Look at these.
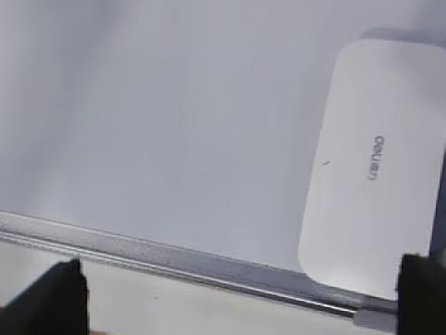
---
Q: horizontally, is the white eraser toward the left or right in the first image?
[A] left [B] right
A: [B]
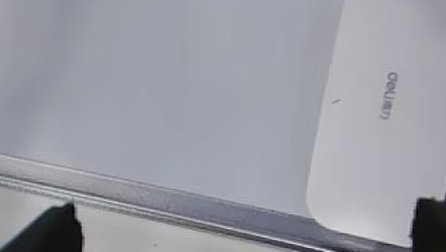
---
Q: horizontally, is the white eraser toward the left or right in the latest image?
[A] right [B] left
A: [A]
